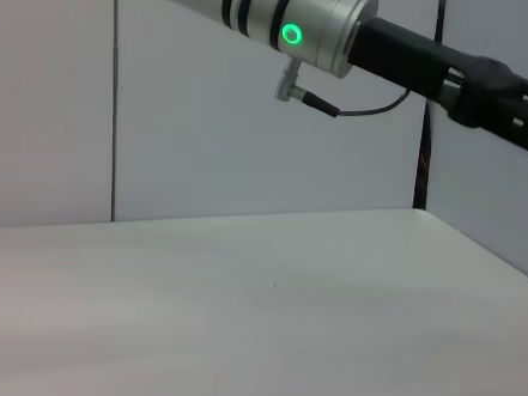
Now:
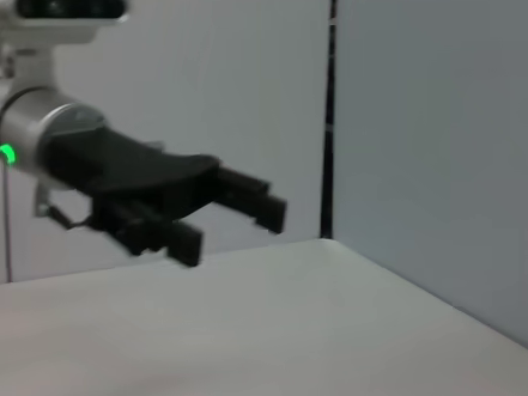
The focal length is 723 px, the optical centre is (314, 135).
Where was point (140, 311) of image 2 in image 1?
[234, 261]
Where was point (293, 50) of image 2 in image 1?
[405, 14]
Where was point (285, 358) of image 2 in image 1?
[374, 325]
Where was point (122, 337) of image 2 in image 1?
[216, 285]
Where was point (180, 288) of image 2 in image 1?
[272, 243]
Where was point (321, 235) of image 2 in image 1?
[414, 205]
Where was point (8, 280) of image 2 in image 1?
[112, 219]
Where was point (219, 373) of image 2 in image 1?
[308, 332]
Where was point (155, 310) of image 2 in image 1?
[247, 262]
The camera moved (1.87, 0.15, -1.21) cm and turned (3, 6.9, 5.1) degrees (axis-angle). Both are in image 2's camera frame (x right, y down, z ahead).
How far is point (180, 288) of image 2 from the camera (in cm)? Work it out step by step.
Same point in image 1: (272, 243)
Lens distortion: small
With the camera's turn undone = (272, 243) rotated by (-3, -6.9, -5.1) degrees = (195, 291)
Shift in x = 195 - 180 = 15 px
Pixels from centre = 195 - 314 = -119 px
Depth = (focal length * move right - pixels from centre * move ahead) / shift = (723 * 1.87 - (-119) * (-1.21)) / 15 = (1352.01 - 143.99) / 15 = 1208.02 / 15 = 80.5 cm
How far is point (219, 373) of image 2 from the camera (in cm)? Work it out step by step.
Same point in image 1: (308, 332)
Lens distortion: small
With the camera's turn undone = (308, 332) rotated by (-3, -6.9, -5.1) degrees = (239, 378)
Shift in x = 239 - 219 = 20 px
Pixels from centre = 239 - 314 = -75 px
Depth = (focal length * move right - pixels from centre * move ahead) / shift = (723 * 1.87 - (-75) * (-1.21)) / 20 = (1352.01 - 90.75) / 20 = 1261.26 / 20 = 63.1 cm
